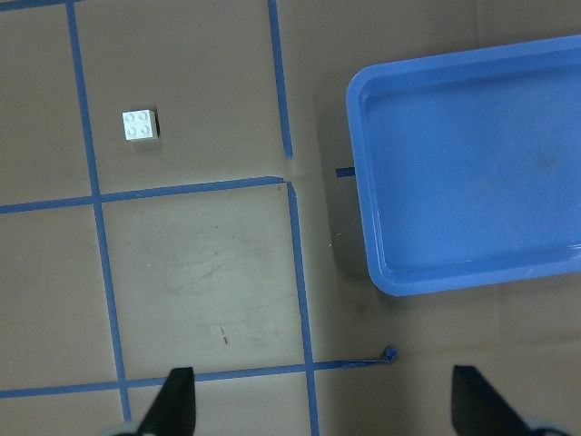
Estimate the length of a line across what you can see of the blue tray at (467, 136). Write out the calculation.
Physical size ≈ 26.5 cm
Edges: (460, 52), (492, 283)
Apparent size = √((492 - 460)² + (283 - 52)²) = 233 px
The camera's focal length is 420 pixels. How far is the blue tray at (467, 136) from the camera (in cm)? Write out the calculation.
Distance = focal length × physical size / apparent size = 420 × 26.5 / 233 = 47.8 cm
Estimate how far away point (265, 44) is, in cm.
50.5
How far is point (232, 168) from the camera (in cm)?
51.9
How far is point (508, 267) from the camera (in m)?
0.496
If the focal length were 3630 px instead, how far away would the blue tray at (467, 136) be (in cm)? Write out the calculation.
Distance = focal length × physical size / apparent size = 3630 × 26.5 / 233 = 412.9 cm
